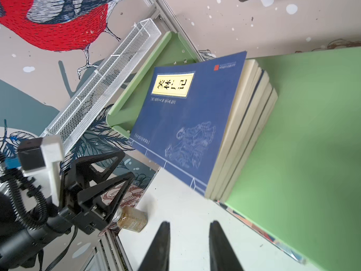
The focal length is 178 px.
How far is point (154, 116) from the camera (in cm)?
26.1
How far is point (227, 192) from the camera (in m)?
0.177
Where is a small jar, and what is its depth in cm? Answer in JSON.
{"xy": [132, 219], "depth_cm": 56.4}
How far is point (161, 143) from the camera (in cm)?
22.7
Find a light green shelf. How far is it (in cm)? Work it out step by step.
Pixel: (347, 136)
Edge pixels: (324, 50), (324, 270)
Apparent size = 270 - 50 = 220 px
True size ~ 20.0 cm
Depth = focal length * true size / apparent size = 178 * 20.0 / 220 = 16.2 cm
